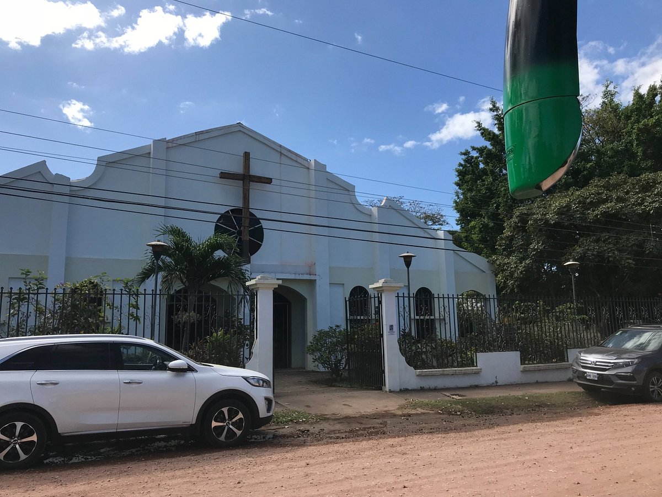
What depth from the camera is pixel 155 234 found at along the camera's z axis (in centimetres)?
1642

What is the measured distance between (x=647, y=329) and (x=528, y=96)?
1213cm

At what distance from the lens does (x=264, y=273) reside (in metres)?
17.8

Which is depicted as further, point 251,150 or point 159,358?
point 251,150

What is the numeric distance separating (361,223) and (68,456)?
14.3 metres

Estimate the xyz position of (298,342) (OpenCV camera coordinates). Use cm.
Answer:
(-123, 353, 1938)

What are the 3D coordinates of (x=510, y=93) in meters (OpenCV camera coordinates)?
(0.74, -0.64, 2.14)

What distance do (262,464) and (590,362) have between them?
836cm

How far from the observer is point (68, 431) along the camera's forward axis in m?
6.33

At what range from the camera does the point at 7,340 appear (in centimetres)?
656

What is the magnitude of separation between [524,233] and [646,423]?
46.7 ft

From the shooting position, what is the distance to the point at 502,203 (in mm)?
24219

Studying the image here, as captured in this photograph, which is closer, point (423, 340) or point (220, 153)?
point (423, 340)

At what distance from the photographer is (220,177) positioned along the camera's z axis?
17.5 meters

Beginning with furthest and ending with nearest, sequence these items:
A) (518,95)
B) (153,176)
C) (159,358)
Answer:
(153,176), (159,358), (518,95)

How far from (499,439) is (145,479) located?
15.5 ft

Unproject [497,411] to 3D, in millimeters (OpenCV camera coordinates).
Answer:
(3253, 3167, 10078)

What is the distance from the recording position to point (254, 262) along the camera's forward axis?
58.8 ft

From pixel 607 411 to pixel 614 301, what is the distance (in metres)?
7.01

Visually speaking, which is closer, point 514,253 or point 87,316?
point 87,316

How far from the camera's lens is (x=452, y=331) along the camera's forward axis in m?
16.5

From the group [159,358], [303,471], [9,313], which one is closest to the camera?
[303,471]

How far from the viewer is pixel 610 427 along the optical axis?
813 cm
